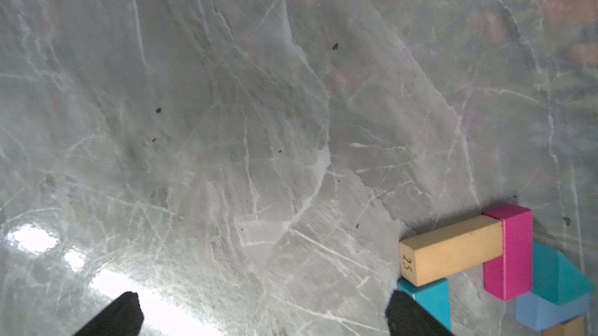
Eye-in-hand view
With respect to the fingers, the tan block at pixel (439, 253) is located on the right.
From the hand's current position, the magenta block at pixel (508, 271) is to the right.
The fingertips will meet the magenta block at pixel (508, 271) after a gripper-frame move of 6.8 inches to the right, 2.6 inches down and 2.8 inches forward.
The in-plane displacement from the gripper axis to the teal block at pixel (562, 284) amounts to 8.1 inches to the right and 2.7 inches down.
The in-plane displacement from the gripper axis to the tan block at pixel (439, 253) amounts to 4.4 inches to the right and 1.7 inches down.
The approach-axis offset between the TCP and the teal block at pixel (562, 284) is 2.5 inches.
